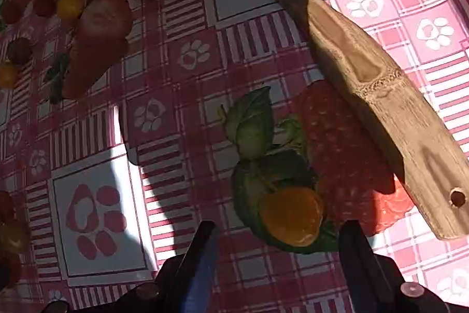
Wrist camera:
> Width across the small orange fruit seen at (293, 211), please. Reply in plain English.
About 27mm across.
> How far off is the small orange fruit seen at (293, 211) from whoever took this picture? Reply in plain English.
Somewhere near 133mm.
